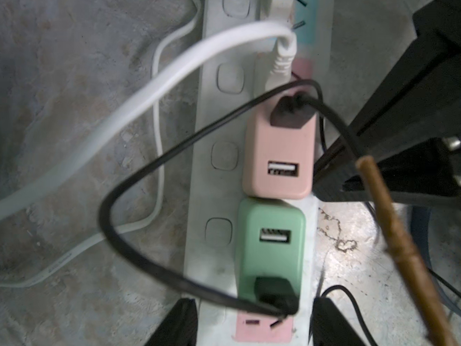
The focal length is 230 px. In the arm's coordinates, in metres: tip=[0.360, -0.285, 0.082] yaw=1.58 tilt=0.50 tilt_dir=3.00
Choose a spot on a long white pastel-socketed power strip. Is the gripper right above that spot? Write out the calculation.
Long white pastel-socketed power strip: pixel (204, 180)
Spot straight below the gripper: (254, 308)
Error right in the picture ≈ -0.026 m
Error up in the picture ≈ 0.049 m
Picture right, in the arm's axes = (cos(yaw), sin(yaw)) = (cos(1.58), sin(1.58)) = (-0.009, 1.000)
Picture up, in the arm's axes = (-sin(yaw), cos(yaw)) = (-1.000, -0.009)
Move = error right × picture right + error up × picture up = -0.026 × (-0.009, 1.000) + 0.049 × (-1.000, -0.009) = (-0.049, -0.026) m
Goal = tip + move = (0.360, -0.285) + (-0.049, -0.026) = (0.311, -0.311) m
Distance to move = √((-0.049)² + (-0.026)²) = 0.055 m
Lined up (within 0.02 m)? 0.055 ≥ 0.02, so no
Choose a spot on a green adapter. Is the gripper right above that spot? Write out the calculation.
Green adapter: pixel (271, 242)
Spot straight below the gripper: (254, 308)
Error right in the picture ≈ 0.007 m
Error up in the picture ≈ 0.026 m
Picture right, in the arm's axes = (cos(yaw), sin(yaw)) = (cos(1.58), sin(1.58)) = (-0.009, 1.000)
Picture up, in the arm's axes = (-sin(yaw), cos(yaw)) = (-1.000, -0.009)
Move = error right × picture right + error up × picture up = 0.007 × (-0.009, 1.000) + 0.026 × (-1.000, -0.009) = (-0.026, 0.007) m
Goal = tip + move = (0.360, -0.285) + (-0.026, 0.007) = (0.334, -0.278) m
Distance to move = √((-0.026)² + 0.007²) = 0.027 m
Lined up (within 0.02 m)? 0.027 ≥ 0.02, so no
